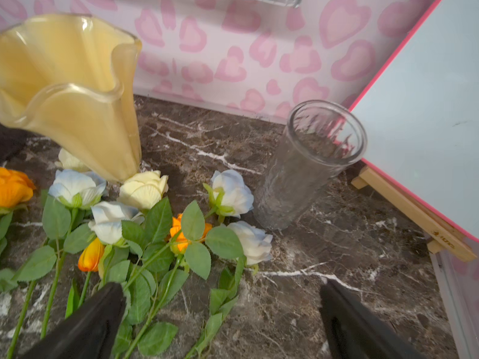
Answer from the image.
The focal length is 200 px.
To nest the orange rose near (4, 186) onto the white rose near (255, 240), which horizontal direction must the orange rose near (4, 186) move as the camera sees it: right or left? Right.
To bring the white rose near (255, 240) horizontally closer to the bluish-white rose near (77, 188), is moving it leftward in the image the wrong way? No.
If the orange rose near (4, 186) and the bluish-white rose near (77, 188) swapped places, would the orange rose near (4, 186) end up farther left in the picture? No.
